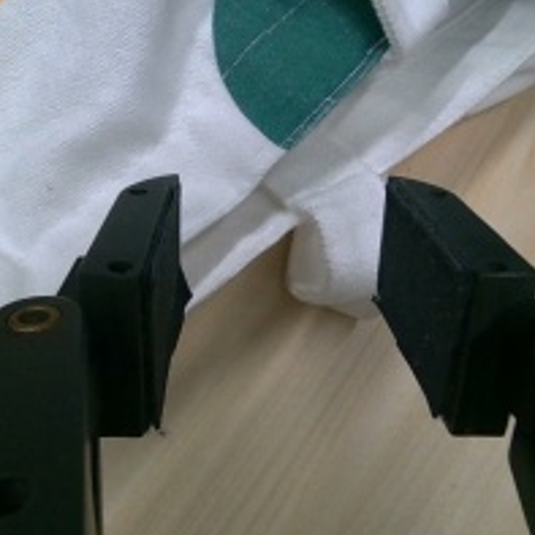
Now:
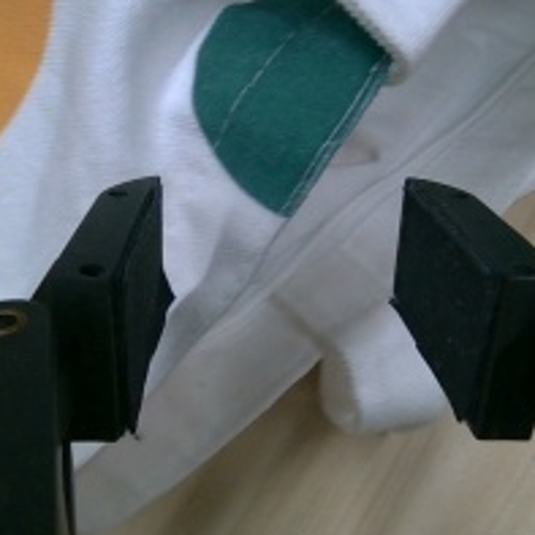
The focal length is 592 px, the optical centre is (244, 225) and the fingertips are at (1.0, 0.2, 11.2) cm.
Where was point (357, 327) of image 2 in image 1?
[330, 191]
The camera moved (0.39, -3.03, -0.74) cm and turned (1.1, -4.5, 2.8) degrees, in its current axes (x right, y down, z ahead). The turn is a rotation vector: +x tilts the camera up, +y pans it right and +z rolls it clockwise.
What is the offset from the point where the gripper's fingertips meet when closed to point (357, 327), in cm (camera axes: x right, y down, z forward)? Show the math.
Same point in image 1: (330, 191)
Lens distortion: small
Corrected for the turn = (330, 191) rotated by (-1.1, 4.5, -2.8) degrees = (376, 197)
Parallax in y = 197 − 327 = -130 px
Pixels from centre = 197 − 225 = -28 px
Depth = (focal length × move down − pixels from centre × move ahead) ÷ parallax = (592 × (-3.03) − (-28) × (-0.74)) ÷ (-130) = (-1793.76 − 20.72) ÷ (-130) = -1814.48 ÷ (-130) = 14.0 cm
Right of the camera = (x − centre x) × depth ÷ focal length = (357 − 244) × 14.0 ÷ 592 = 2.7 cm
Down from the camera = (y − centre y) × depth ÷ focal length = (327 − 225) × 14.0 ÷ 592 = 2.4 cm
From the fingertips = (right, down, depth) − fingertips = (2.7, 2.4, 14.0) − (1.0, 0.2, 11.2) = (1.7, 2.2, 2.8) cm
Between the fingers? no
